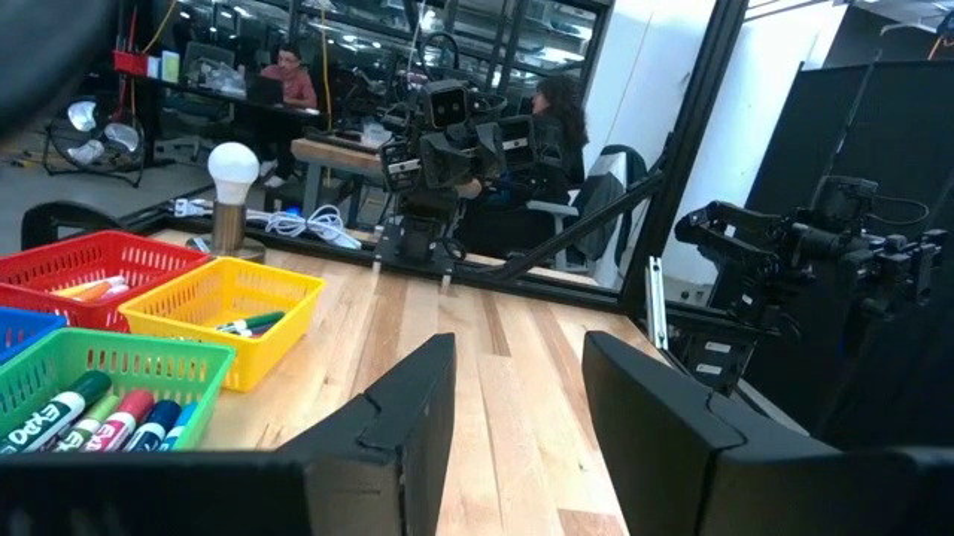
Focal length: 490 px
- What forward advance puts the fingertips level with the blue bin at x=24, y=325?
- 19.7cm
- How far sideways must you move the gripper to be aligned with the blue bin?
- Left 32.2cm
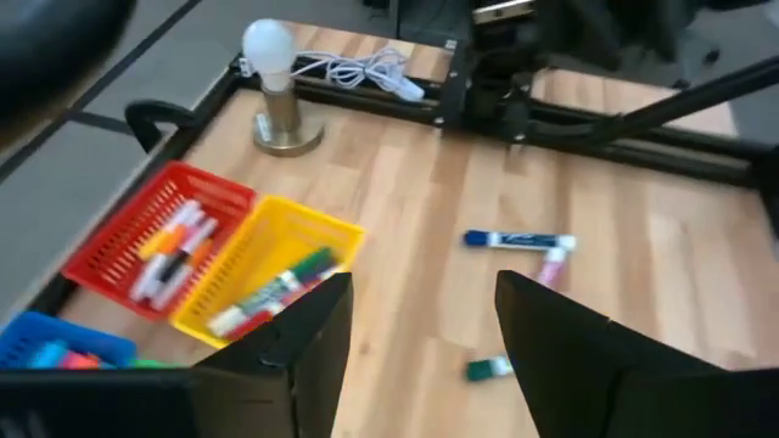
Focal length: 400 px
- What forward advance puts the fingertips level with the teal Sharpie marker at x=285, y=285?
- 25.0cm
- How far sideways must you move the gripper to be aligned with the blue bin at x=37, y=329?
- Left 31.2cm
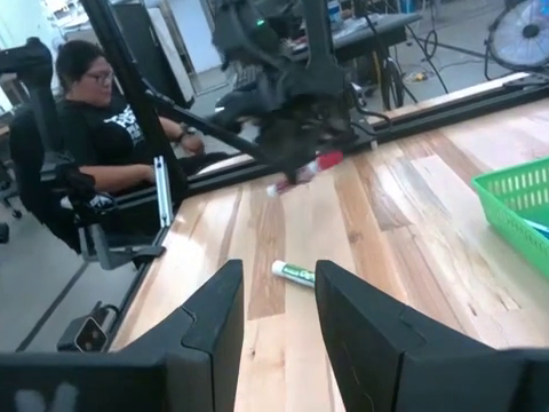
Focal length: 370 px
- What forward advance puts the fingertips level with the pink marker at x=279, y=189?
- 39.0cm
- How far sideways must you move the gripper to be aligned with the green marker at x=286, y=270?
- Right 4.2cm
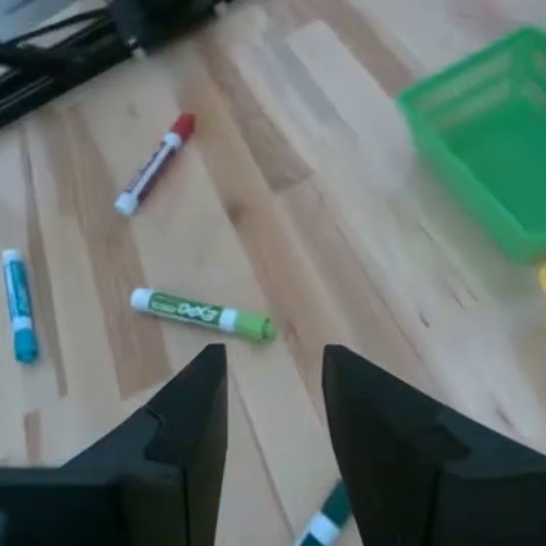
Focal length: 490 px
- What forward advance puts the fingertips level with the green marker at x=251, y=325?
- 22.8cm
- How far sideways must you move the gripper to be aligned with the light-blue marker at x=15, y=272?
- Left 21.0cm
